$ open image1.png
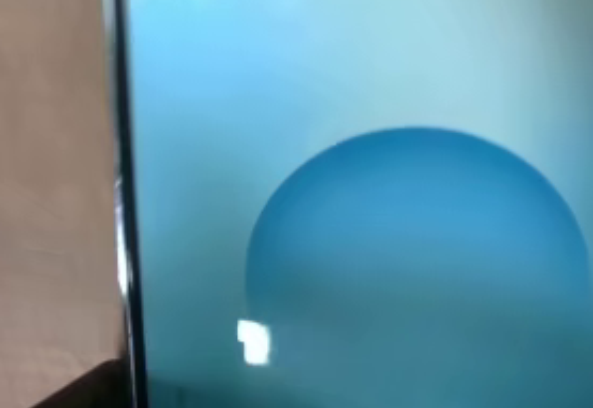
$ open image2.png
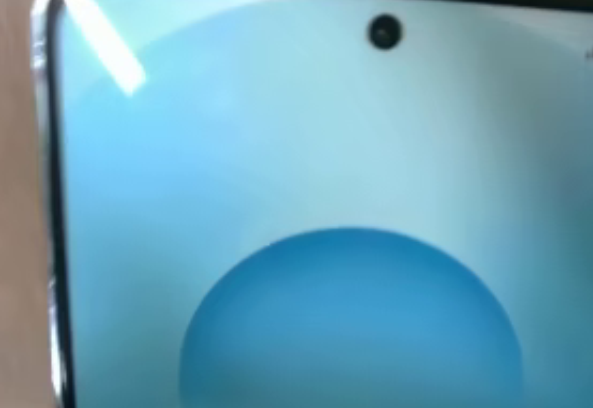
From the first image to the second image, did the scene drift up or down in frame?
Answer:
down
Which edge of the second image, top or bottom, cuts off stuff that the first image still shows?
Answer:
bottom
